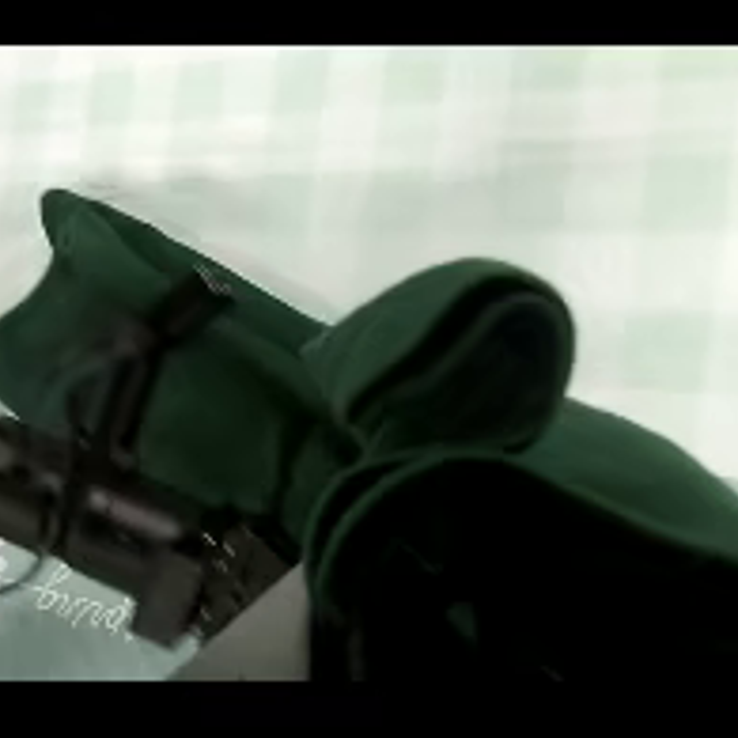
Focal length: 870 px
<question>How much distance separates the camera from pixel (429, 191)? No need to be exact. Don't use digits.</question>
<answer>Forty-nine centimetres</answer>
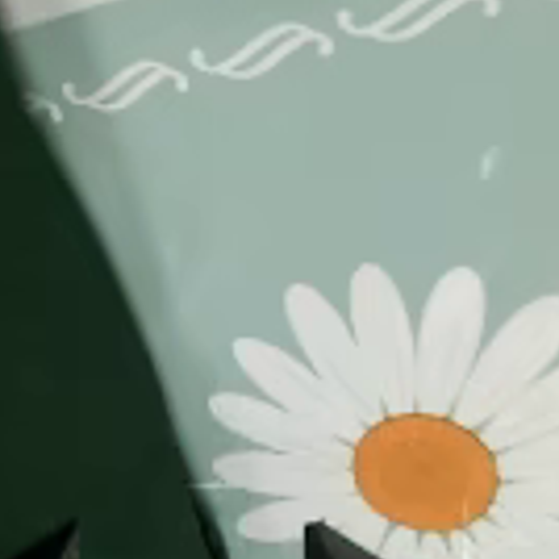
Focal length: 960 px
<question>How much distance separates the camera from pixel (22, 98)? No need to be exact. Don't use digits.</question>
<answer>Twenty-four centimetres</answer>
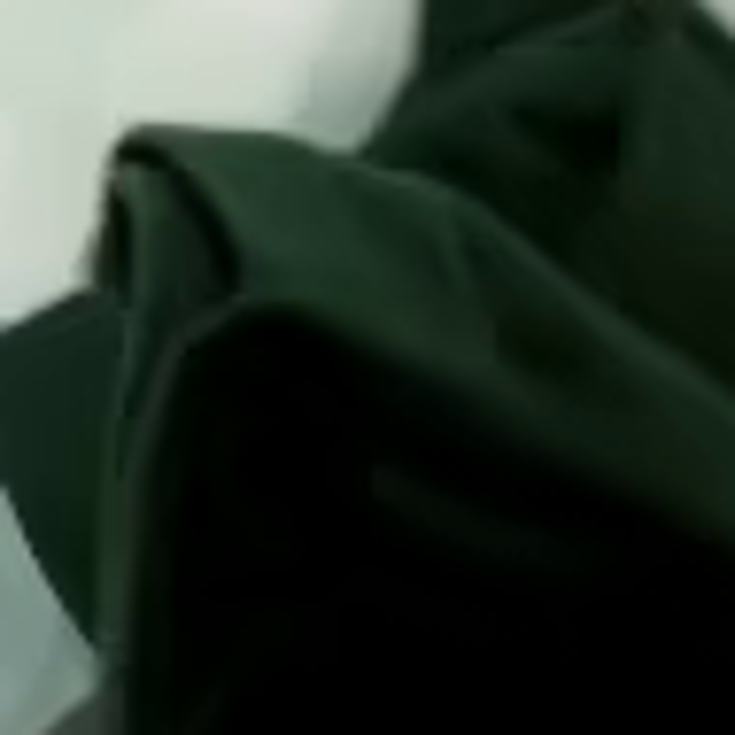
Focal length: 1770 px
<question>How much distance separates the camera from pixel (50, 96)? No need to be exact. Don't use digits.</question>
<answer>Thirty-seven centimetres</answer>
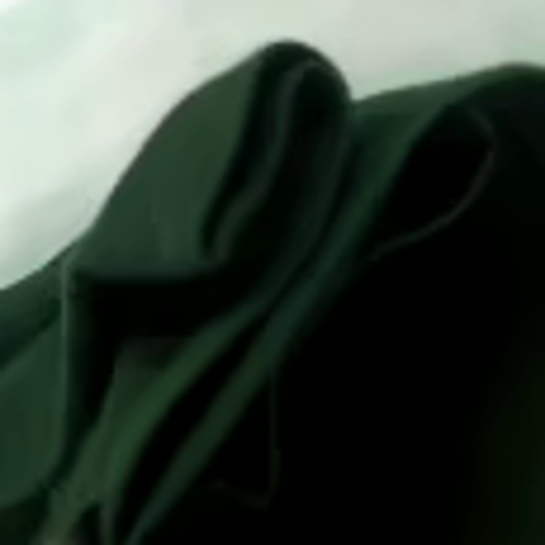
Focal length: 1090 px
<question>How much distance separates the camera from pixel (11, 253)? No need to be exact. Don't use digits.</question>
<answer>Thirty-two centimetres</answer>
